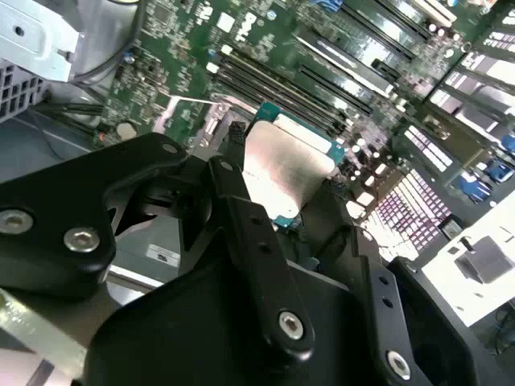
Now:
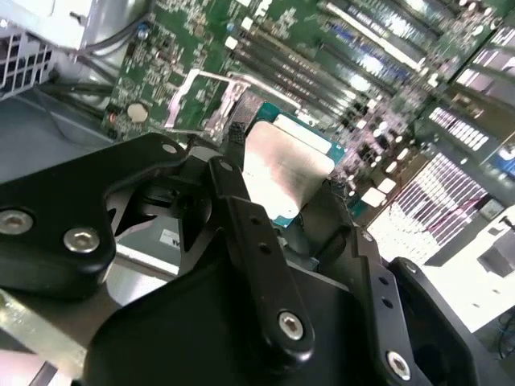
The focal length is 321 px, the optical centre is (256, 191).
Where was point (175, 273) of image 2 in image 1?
hidden
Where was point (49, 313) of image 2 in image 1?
on the gripper
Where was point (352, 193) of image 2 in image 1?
hidden
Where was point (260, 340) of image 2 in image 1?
on the gripper
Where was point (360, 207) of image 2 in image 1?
hidden
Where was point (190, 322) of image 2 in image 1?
on the gripper
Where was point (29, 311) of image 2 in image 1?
on the gripper
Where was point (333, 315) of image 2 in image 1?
on the gripper
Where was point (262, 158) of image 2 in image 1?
moved
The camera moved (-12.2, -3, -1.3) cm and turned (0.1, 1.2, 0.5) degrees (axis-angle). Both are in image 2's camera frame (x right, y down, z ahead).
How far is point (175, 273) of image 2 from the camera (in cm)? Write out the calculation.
Same point in image 1: hidden, so can't triangulate
Depth: about 24.2 cm
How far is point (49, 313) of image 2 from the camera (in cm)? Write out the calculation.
Same point in image 1: it moves with the camera, so can't triangulate
Depth: about 5.7 cm
